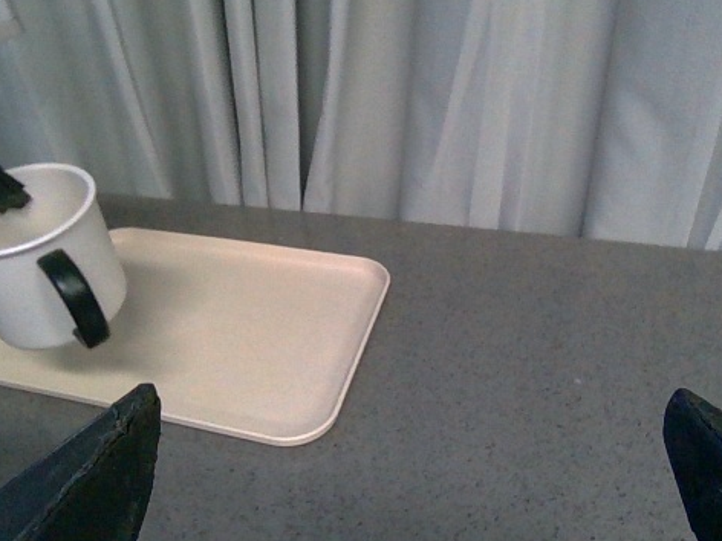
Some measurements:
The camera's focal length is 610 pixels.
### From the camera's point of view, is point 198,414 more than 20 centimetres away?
Yes.

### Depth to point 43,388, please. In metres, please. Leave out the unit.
0.440

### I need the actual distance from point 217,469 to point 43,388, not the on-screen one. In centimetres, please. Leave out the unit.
15.6

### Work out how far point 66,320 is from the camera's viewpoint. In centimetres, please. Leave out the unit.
39.6

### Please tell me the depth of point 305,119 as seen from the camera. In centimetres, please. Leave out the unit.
62.8

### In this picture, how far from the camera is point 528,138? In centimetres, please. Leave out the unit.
57.6

